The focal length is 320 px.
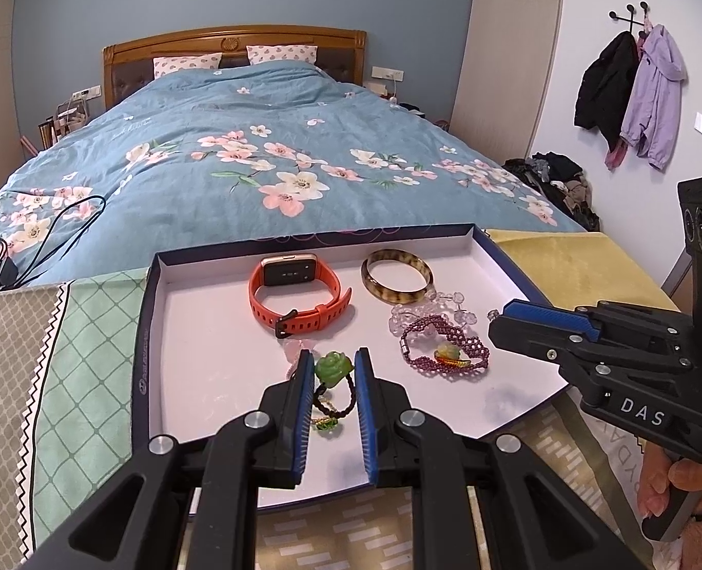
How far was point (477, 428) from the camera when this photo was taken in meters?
0.173

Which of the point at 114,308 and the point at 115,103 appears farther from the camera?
the point at 115,103

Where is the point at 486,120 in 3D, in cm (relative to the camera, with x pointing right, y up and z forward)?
(101.8, 119.9, 195.7)

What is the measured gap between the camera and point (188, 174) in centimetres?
45.5

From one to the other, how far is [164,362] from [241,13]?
2.234 metres

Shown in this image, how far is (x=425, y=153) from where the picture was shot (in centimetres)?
88.3

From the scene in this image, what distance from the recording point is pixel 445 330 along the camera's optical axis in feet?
0.711

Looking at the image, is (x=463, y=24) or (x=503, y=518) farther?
(x=463, y=24)

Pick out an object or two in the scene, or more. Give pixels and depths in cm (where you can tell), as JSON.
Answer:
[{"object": "purple bead bracelet", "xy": [445, 353]}, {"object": "floral duvet", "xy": [252, 163], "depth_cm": 52.8}, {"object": "clear bead bracelet", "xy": [432, 310]}, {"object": "shallow white tray", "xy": [206, 338], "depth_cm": 19.5}, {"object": "tortoiseshell bangle", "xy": [397, 276]}, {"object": "green rose", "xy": [332, 369], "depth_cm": 12.6}]

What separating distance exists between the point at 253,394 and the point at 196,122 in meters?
0.807

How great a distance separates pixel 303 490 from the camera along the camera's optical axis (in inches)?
5.33

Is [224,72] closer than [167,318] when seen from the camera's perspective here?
No

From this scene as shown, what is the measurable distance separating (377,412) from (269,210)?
0.400m

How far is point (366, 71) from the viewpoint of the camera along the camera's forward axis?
6.247ft

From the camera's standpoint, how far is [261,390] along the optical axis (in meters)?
0.175

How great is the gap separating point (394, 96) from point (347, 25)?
0.669 metres

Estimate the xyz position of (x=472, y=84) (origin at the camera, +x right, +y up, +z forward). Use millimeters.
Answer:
(973, 1549, 1972)

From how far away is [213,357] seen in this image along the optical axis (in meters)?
0.185
